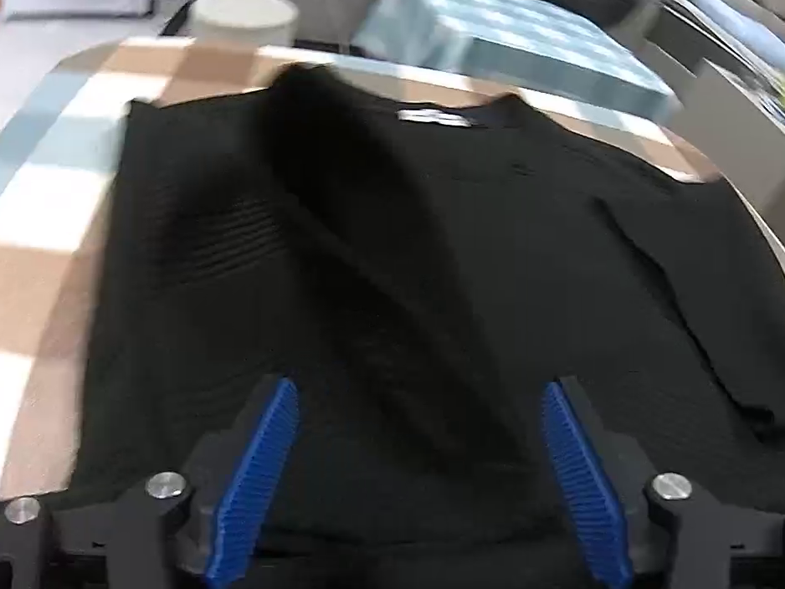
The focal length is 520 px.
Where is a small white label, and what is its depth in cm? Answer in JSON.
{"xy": [407, 115], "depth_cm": 44.8}
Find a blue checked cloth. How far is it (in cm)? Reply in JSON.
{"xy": [425, 21], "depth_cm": 115.1}
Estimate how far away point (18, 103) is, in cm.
113.5
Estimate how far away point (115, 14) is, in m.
1.587
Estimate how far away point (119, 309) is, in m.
0.212
